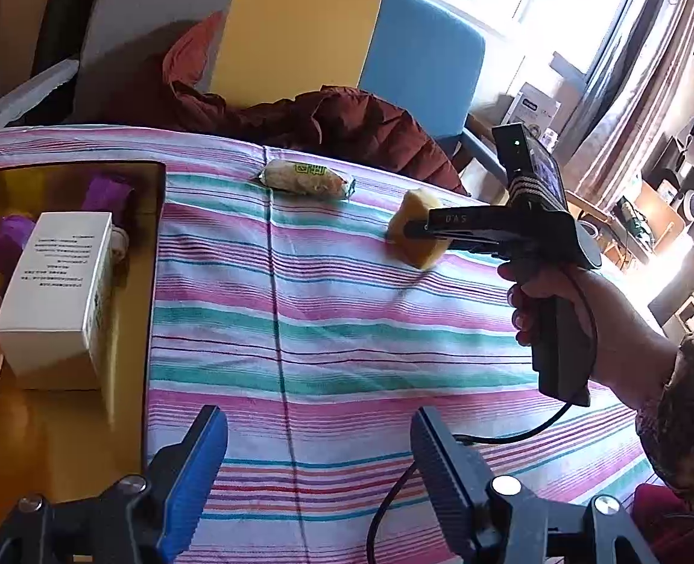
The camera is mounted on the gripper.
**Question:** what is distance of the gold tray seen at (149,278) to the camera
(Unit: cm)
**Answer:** 23.5 cm

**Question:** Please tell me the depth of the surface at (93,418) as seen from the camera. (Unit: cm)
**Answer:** 15.4 cm

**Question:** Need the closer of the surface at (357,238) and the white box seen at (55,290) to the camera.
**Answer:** The white box seen at (55,290)

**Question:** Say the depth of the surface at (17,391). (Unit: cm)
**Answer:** 14.2 cm

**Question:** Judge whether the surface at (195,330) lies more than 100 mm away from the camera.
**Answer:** Yes

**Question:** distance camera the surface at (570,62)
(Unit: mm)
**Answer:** 1268 mm

